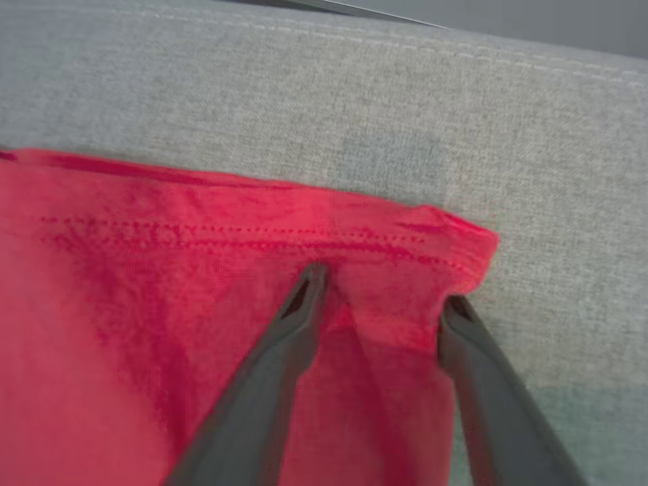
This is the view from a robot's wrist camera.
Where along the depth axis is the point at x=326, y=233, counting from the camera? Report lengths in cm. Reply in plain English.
The point at x=326, y=233 is at a depth of 11.9 centimetres.
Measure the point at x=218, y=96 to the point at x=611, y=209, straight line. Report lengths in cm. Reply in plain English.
The distance separating the point at x=218, y=96 and the point at x=611, y=209 is roughly 14.8 centimetres.
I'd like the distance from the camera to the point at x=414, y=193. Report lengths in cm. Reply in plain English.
From where the picture was taken, the point at x=414, y=193 is about 11.2 centimetres away.
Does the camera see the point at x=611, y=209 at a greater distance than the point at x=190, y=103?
No.
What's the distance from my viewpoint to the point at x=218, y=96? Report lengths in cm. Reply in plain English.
The camera sees the point at x=218, y=96 at a depth of 13.2 centimetres.
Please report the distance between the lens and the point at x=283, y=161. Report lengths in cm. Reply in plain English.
From where the picture was taken, the point at x=283, y=161 is about 12.5 centimetres away.
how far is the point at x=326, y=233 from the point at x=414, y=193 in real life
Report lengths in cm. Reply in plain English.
A string stretched from the point at x=414, y=193 to the point at x=326, y=233 would measure 3.4 centimetres.
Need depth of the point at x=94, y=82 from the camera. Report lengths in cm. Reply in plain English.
The camera is separated from the point at x=94, y=82 by 14.3 centimetres.
